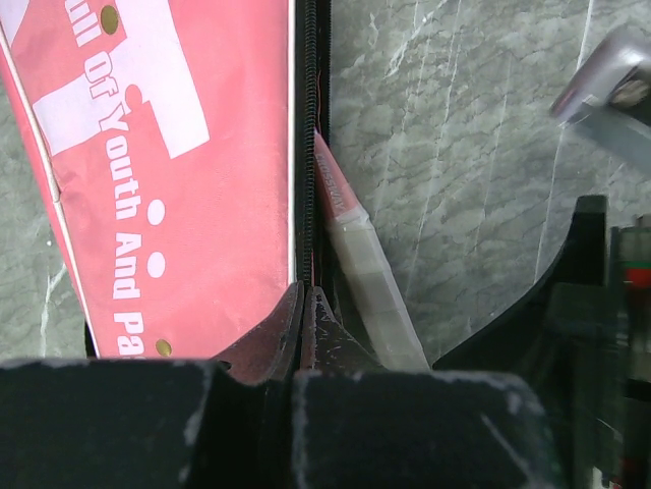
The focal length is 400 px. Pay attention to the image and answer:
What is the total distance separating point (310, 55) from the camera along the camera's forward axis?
0.545 ft

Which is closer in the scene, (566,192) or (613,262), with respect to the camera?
(613,262)

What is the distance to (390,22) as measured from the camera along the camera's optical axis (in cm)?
23.1

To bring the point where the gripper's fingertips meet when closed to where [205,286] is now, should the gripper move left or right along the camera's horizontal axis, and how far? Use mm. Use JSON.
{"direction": "left", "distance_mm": 46}

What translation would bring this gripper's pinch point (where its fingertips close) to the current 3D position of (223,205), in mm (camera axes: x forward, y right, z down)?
(22, -37, -36)

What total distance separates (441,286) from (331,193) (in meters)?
0.093

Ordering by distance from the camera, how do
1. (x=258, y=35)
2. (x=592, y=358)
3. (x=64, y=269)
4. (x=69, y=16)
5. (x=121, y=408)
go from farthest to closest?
1. (x=64, y=269)
2. (x=69, y=16)
3. (x=258, y=35)
4. (x=592, y=358)
5. (x=121, y=408)

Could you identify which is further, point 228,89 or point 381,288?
point 381,288

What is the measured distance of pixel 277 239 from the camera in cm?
16.4

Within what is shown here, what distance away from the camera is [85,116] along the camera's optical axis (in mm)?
196

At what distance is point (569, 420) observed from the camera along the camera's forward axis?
0.357 ft

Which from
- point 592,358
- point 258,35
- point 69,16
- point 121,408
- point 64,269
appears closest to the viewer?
point 121,408

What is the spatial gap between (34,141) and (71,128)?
27 mm

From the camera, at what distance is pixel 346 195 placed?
0.685ft

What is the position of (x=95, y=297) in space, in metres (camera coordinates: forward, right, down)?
(0.202, -0.117, 0.026)

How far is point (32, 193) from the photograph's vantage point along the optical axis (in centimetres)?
22.5

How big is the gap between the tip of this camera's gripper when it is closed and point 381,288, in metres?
0.073

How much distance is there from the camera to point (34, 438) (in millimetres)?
30

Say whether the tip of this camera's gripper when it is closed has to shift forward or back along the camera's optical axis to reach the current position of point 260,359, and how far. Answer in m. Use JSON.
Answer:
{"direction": "back", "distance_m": 0.068}

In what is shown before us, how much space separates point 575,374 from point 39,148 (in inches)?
10.04

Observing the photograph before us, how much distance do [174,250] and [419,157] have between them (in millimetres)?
147

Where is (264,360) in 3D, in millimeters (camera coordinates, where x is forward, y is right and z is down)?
(80, -12, 23)

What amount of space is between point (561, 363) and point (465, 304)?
141mm

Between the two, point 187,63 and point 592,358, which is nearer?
point 592,358

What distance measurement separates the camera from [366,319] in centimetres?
21.5

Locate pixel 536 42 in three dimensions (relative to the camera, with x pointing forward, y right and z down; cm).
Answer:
(23.7, 12.8, -12.3)

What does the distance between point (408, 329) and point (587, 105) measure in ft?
0.467
